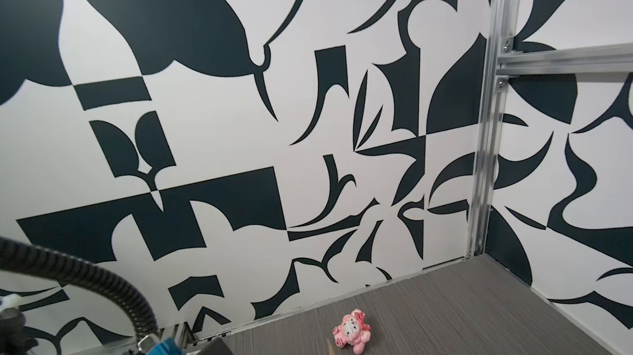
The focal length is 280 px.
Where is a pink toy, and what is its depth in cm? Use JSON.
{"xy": [353, 332], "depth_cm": 49.1}
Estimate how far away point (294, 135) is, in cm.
52.3
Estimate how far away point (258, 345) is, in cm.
53.9
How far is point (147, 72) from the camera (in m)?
0.427
